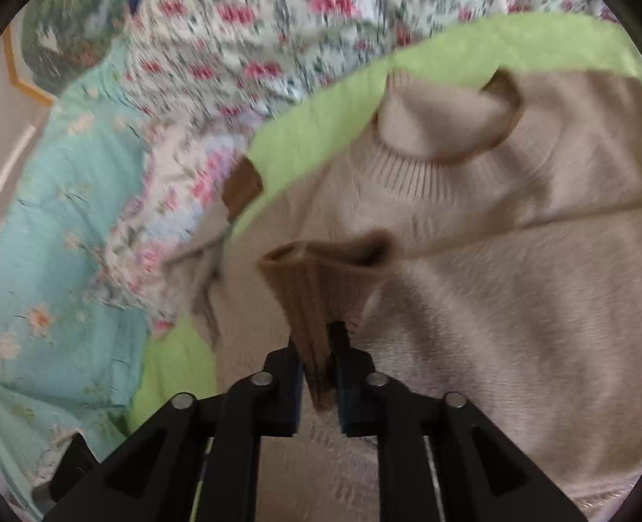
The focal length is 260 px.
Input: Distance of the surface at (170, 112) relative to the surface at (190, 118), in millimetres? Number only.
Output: 52
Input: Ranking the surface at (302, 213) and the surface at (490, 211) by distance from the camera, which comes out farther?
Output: surface at (302, 213)
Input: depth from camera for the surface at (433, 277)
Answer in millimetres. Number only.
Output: 121
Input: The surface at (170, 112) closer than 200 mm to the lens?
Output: No
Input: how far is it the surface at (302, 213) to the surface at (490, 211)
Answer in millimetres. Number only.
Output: 144
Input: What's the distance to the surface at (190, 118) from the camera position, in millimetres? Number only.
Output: 409
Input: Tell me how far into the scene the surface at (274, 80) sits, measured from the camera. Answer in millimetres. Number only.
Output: 297
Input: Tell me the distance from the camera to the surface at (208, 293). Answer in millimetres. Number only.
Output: 310
